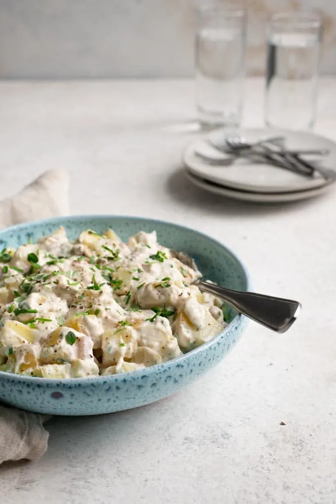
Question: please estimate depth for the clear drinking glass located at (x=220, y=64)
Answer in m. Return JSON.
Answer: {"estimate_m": 1.32}

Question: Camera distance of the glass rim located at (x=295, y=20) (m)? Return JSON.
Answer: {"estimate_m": 1.29}

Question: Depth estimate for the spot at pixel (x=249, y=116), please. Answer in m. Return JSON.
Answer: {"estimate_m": 1.41}

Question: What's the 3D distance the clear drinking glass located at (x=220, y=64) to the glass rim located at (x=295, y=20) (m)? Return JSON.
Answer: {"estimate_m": 0.11}

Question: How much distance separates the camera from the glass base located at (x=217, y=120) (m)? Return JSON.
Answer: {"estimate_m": 1.35}

